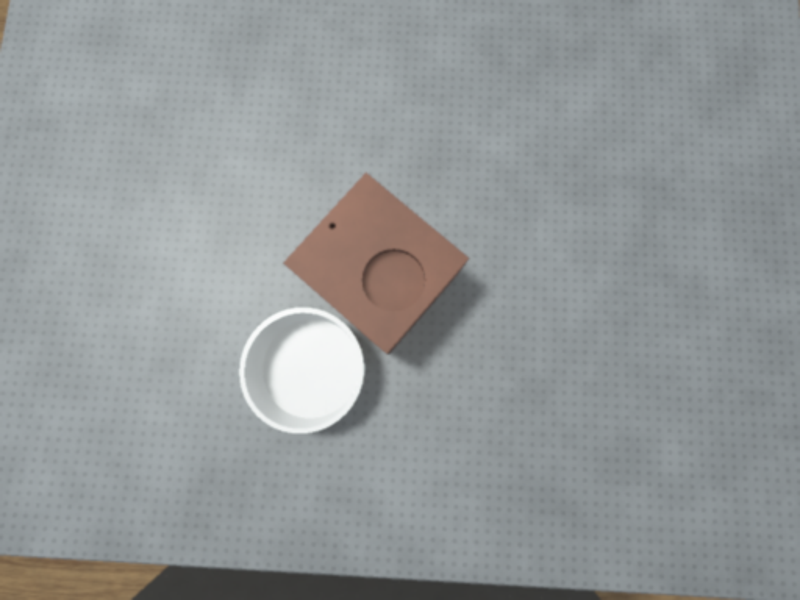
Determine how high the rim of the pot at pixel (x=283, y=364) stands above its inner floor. 39 mm
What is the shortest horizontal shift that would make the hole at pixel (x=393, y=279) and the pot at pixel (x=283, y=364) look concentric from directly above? 103 mm
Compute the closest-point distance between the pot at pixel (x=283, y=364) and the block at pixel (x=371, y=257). 5 mm
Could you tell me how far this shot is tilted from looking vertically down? 7 deg
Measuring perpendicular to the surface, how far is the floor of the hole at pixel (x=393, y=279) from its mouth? 9 mm
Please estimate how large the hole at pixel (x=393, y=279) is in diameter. 49 mm
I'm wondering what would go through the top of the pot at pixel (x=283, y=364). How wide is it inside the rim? 95 mm
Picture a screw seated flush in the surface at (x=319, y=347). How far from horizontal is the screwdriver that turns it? 90 deg
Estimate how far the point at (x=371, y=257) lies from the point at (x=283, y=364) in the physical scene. 139 mm
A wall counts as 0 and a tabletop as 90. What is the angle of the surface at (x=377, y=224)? 90 deg
